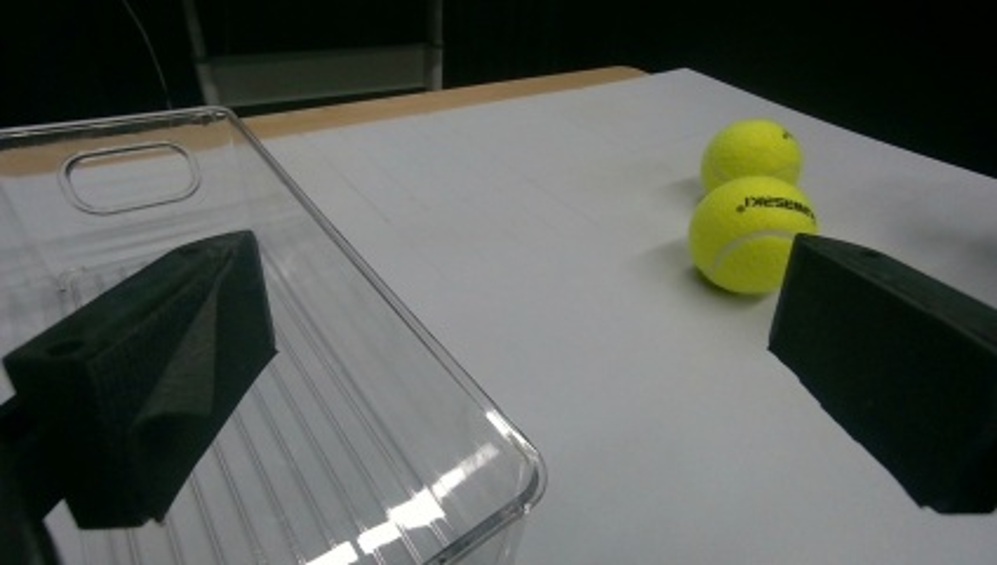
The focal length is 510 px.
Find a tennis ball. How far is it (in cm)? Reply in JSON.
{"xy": [753, 213], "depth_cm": 26.7}
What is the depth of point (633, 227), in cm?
35.3
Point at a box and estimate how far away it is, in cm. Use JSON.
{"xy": [367, 464], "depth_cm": 19.4}
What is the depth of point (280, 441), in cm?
19.8
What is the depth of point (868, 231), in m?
0.38
